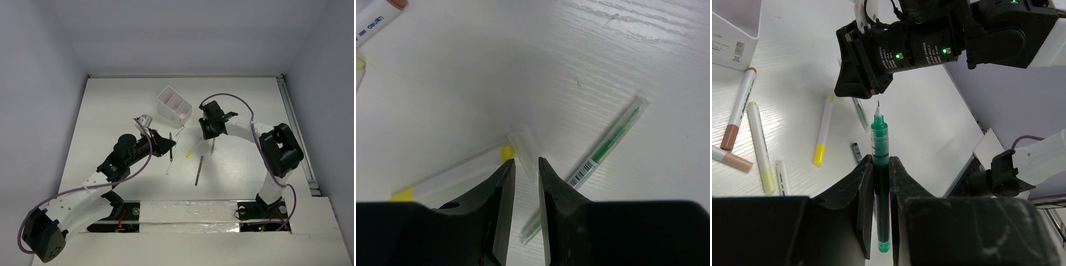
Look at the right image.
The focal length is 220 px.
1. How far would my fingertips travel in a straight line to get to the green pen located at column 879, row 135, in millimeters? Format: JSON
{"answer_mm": 36}
